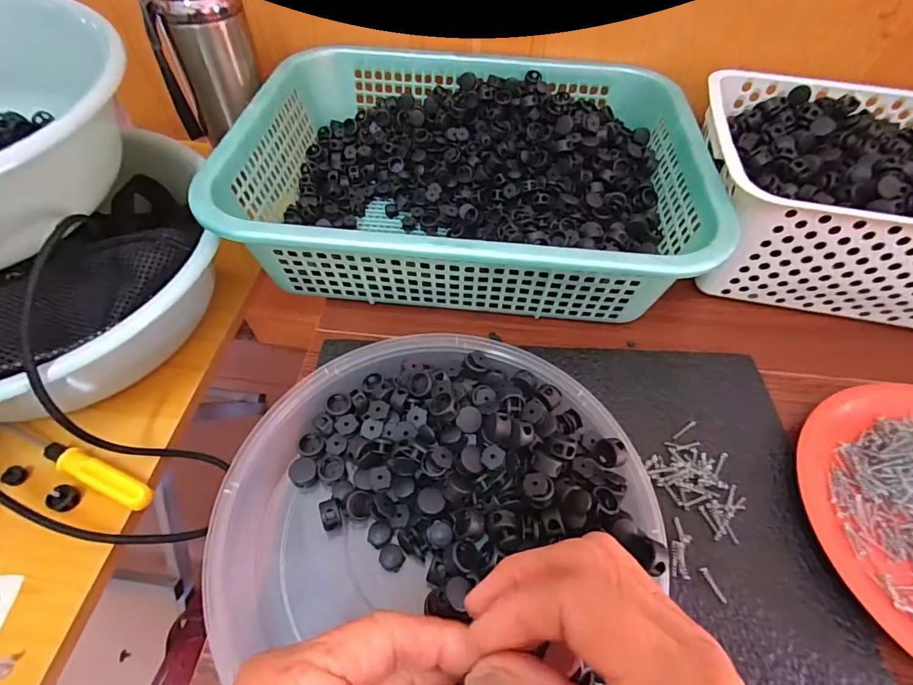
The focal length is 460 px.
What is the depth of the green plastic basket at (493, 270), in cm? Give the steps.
Opposite edges: (192, 180), (739, 225)
Actual span: about 50.4 cm
Span in pixels = sqrt((739 - 192)^2 + (225 - 180)^2) = 549 px
Distance from the camera = focal length * actual span / span in pixels = 460 * 50.4 / 549 = 42.2 cm
